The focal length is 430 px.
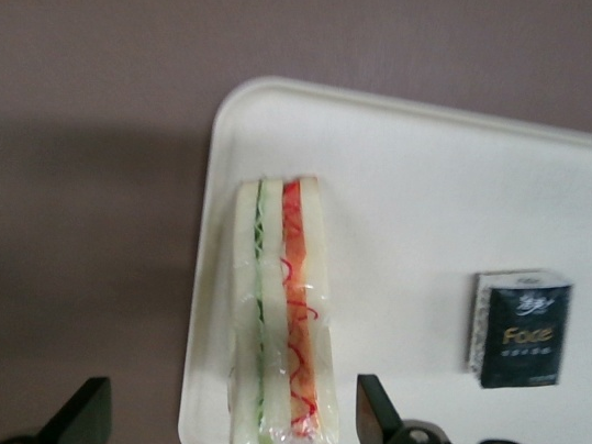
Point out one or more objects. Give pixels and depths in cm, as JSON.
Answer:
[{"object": "sandwich", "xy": [278, 317], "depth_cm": 20.8}, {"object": "cream tray", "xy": [402, 207], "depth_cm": 27.3}]

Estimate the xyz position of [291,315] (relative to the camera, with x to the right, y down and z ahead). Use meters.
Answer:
(-0.002, 0.046, 0.210)

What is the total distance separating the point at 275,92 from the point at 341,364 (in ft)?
0.611

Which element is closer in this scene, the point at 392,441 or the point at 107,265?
the point at 392,441

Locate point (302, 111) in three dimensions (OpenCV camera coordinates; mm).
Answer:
(4, -66, 254)

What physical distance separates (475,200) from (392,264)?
67 millimetres

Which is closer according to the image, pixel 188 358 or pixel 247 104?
pixel 247 104

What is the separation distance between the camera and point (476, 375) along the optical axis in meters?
0.293

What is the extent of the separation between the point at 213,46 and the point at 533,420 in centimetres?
34.5

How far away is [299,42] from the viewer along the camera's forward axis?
0.245 m

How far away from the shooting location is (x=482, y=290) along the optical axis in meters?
0.283

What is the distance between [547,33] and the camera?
0.831 ft

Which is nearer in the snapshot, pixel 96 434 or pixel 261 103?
pixel 96 434

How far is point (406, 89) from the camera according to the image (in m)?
0.256

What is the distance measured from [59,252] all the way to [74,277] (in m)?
0.018

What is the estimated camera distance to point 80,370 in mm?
288

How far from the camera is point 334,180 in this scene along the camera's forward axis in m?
0.265

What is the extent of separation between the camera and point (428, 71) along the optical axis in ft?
0.834
